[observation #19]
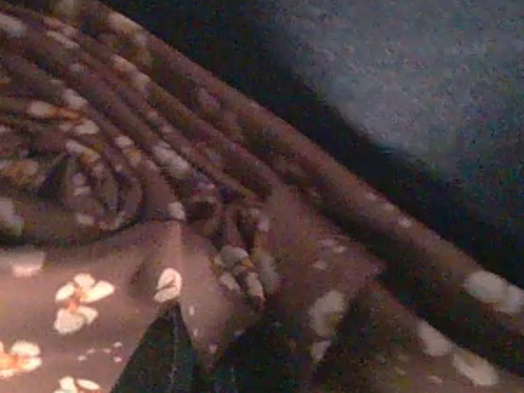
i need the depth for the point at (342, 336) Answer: Approximately 8.5 cm.
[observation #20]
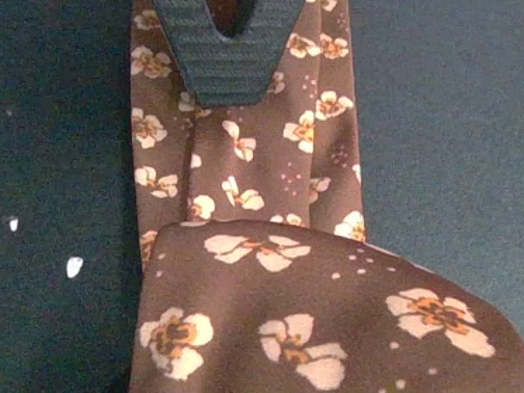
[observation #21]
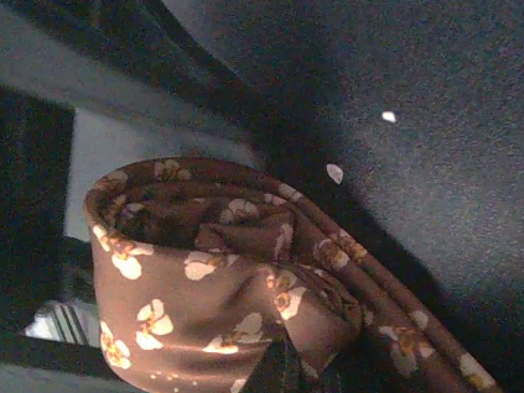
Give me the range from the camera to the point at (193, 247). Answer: Depth: 9.8 cm.
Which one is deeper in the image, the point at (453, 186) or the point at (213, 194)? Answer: The point at (213, 194) sits farther back.
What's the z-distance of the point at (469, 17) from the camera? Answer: I'd say 6.5 cm.
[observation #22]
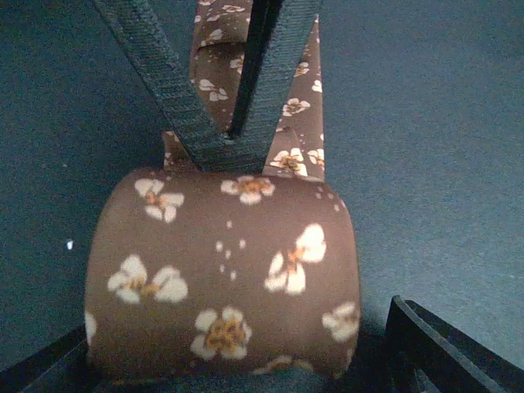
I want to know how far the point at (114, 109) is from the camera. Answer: It's roughly 13.7 cm from the lens.
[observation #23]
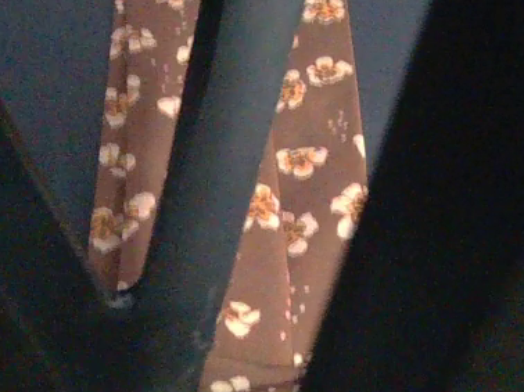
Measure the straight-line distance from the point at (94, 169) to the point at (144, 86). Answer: Around 2.2 cm, point to point.
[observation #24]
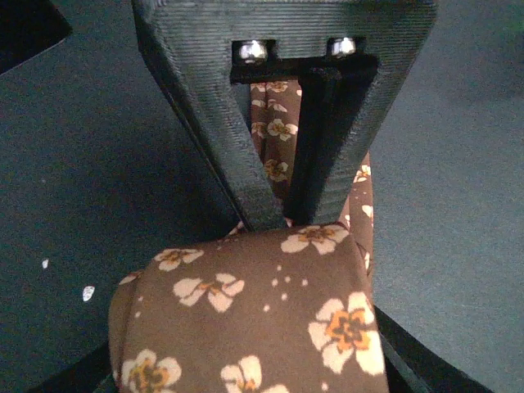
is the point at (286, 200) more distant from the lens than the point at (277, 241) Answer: Yes
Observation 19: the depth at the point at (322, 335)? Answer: Close to 8.3 cm.
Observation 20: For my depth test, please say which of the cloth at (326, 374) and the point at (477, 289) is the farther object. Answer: That would be the point at (477, 289).
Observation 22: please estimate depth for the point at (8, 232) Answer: I'd estimate 11.2 cm.
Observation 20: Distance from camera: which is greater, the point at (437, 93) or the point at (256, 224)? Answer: The point at (437, 93) is more distant.
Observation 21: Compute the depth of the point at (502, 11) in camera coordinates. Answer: 6.1 cm.
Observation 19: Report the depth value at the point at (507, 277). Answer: Estimated at 8.2 cm.
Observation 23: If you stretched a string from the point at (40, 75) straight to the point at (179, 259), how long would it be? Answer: I get 8.6 cm.
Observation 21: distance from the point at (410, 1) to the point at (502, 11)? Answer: Looks like 1.5 cm.
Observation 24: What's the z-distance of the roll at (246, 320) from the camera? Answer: Looks like 5.7 cm.
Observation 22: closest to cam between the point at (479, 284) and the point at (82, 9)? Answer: The point at (479, 284), it seems.
